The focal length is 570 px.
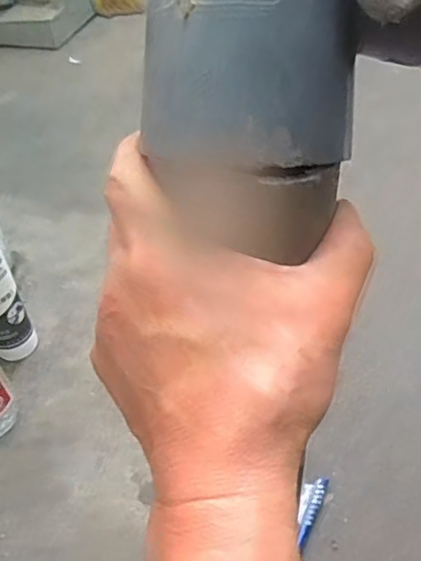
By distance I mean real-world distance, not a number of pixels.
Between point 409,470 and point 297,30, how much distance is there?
22.25 inches

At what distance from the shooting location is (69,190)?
1.04 m

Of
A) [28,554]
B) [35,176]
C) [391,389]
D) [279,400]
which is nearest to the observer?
[279,400]

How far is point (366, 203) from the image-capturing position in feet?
2.99

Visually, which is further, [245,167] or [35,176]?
[35,176]

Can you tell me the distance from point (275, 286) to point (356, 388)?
21.01 inches

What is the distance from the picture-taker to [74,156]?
1132mm

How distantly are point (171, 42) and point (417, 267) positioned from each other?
712 mm

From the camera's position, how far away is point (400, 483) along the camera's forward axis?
0.61 m

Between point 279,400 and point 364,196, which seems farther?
point 364,196

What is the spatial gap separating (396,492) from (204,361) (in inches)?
19.94

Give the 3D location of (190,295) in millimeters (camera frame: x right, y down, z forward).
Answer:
(-7, 5, 189)

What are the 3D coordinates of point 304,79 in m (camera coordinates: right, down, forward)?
(0.029, -0.062, 0.180)

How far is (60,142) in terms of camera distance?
3.811 feet

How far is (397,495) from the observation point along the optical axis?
606 millimetres

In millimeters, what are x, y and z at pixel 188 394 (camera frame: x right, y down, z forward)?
(-7, 38, 186)

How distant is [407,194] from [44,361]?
617mm

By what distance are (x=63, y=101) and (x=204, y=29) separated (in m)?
1.25

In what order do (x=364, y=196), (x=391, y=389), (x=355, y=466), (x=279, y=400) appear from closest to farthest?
(x=279, y=400)
(x=355, y=466)
(x=391, y=389)
(x=364, y=196)

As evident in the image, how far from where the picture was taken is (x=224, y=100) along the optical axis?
0.600ft

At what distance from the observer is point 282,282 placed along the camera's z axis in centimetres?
20.1

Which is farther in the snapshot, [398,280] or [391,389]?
[398,280]

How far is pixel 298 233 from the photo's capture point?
20.9 centimetres
